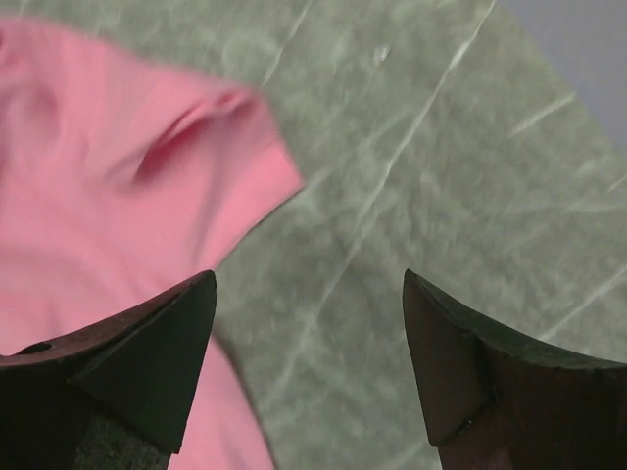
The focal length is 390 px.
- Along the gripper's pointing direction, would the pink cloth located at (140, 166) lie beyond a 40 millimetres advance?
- yes
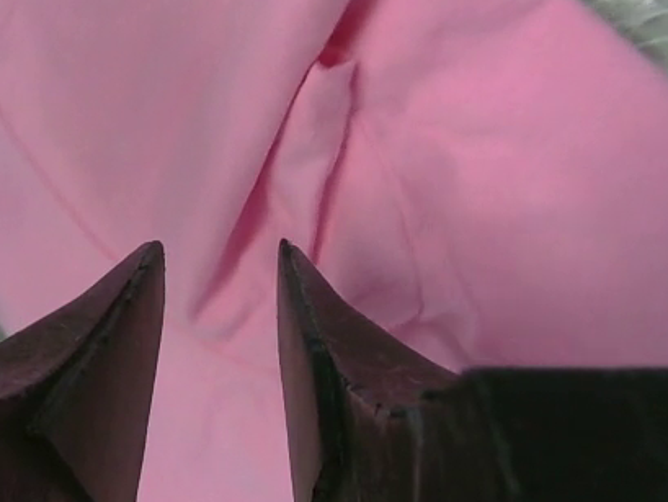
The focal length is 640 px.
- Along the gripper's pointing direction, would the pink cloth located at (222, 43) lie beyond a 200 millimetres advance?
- no
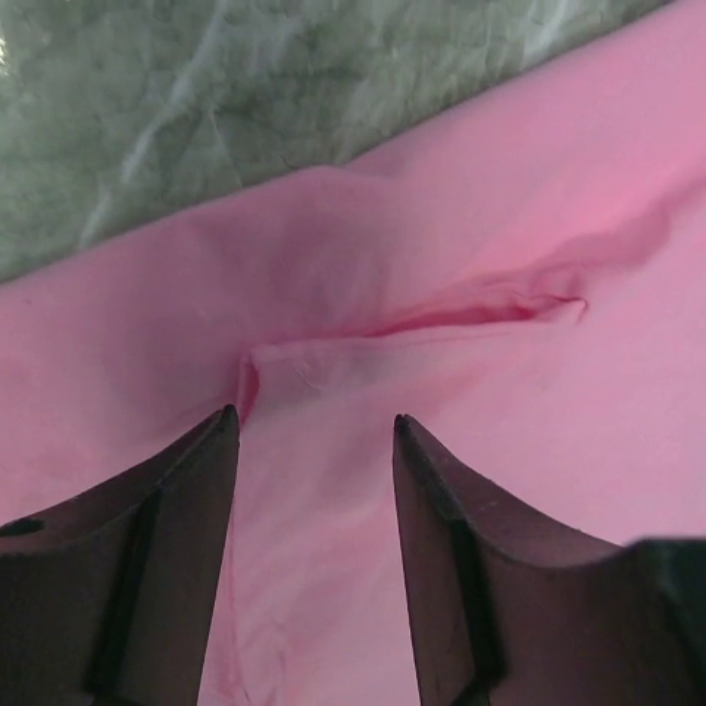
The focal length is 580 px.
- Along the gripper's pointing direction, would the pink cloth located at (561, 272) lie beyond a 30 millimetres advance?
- yes
